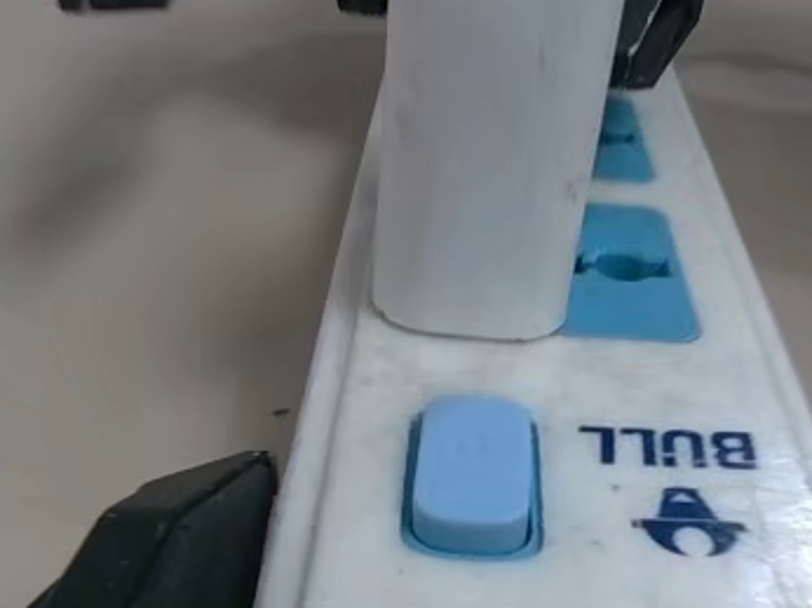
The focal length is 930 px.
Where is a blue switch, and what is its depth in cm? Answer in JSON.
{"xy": [475, 447], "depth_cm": 9.2}
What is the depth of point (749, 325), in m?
0.115
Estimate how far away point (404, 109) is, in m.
0.094
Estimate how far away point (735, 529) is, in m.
0.091
